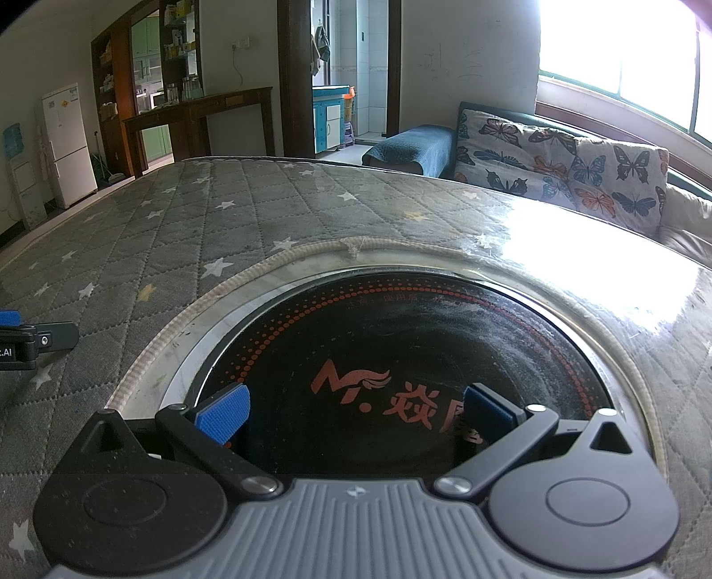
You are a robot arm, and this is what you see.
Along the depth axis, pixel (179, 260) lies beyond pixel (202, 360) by 8 cm.
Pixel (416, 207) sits 34 cm from the camera.
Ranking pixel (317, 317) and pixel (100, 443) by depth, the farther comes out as pixel (317, 317).
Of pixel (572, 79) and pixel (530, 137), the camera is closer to pixel (530, 137).
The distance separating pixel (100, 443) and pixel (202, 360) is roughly 12 cm.
